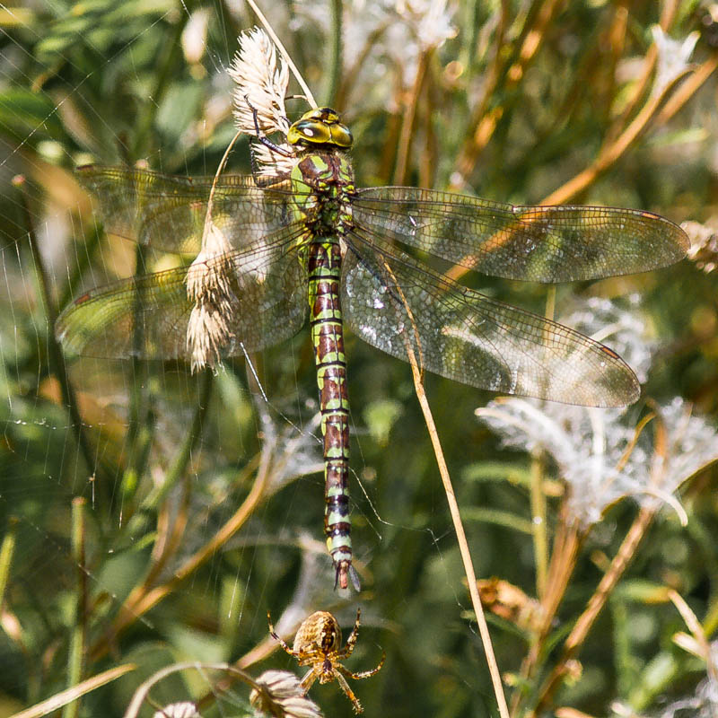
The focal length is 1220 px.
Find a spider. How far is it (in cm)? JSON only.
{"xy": [325, 652], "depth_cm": 17.8}
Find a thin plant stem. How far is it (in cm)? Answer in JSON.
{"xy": [50, 334], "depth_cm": 20.2}
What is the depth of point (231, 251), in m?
0.206
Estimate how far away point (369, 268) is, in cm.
22.8
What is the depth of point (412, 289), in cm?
22.6
